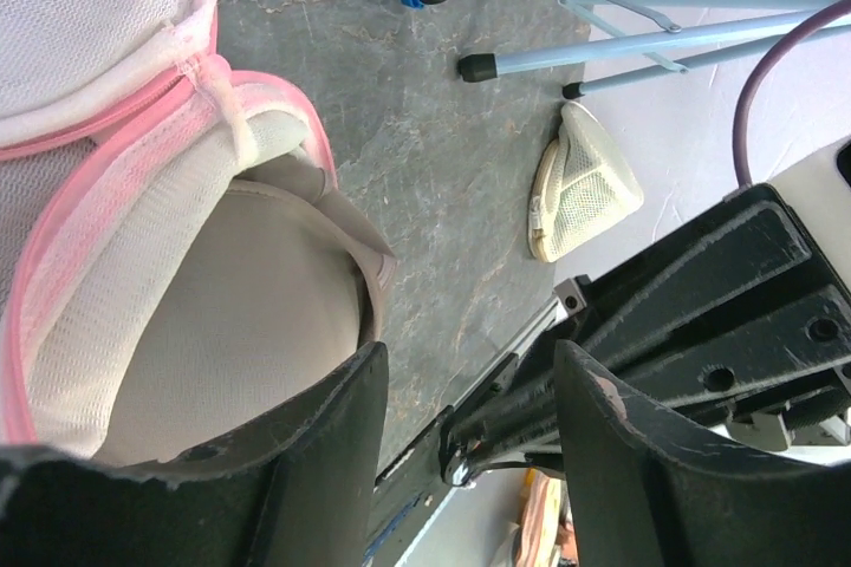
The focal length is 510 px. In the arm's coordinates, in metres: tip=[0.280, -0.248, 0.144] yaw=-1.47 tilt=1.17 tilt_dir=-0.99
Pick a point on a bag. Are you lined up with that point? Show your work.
Bag: at (130, 138)
Going straight down, the gripper lands at: (276, 299)
Error right in the picture ≈ -0.030 m
Error up in the picture ≈ 0.059 m
Picture right, in the arm's axes = (cos(yaw), sin(yaw)) = (cos(-1.47), sin(-1.47)) = (0.101, -0.995)
Picture up, in the arm's axes = (-sin(yaw), cos(yaw)) = (0.995, 0.101)
Move = error right * picture right + error up * picture up = -0.030 * (0.101, -0.995) + 0.059 * (0.995, 0.101) = (0.056, 0.036) m
Target = tip + move = (0.280, -0.248) + (0.056, 0.036) = (0.336, -0.212) m
Length of the move = sqrt(0.056^2 + 0.036^2) = 0.067 m
Lined up (within 0.02 m)? 0.067 >= 0.02, so no
